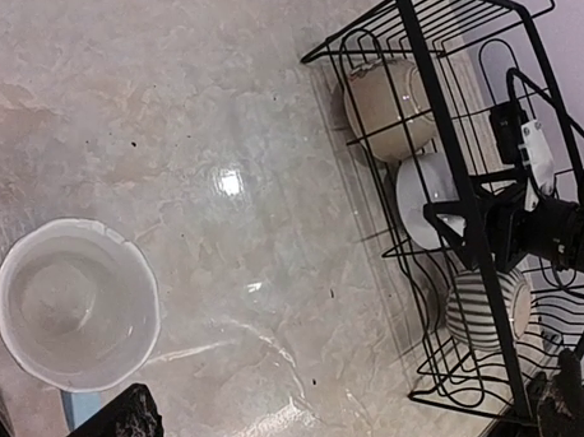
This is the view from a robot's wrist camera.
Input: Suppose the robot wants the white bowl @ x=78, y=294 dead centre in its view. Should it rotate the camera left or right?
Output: left
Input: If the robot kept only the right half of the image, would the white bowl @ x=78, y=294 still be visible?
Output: no
